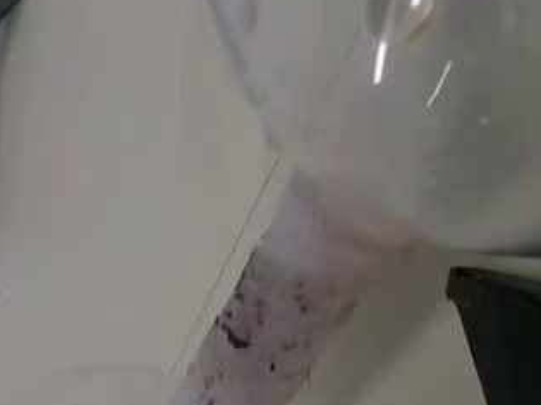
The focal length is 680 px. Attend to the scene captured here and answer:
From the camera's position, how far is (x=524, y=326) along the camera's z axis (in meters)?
0.087

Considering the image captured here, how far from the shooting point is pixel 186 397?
0.120m

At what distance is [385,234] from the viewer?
0.103m

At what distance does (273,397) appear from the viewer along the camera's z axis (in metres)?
0.114

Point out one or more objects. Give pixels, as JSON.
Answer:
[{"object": "clear stemmed wine glass", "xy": [334, 122]}]

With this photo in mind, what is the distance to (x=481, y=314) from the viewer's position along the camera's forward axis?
9.5 cm
